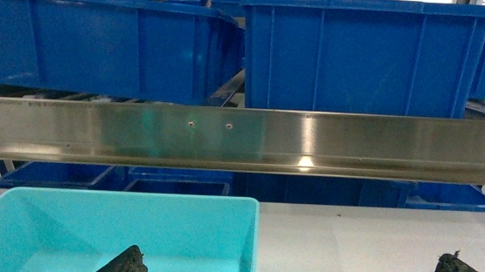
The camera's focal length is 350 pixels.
Test item: indicate whether the bin located at (x=191, y=252) is located left or right of the gripper.
=> left
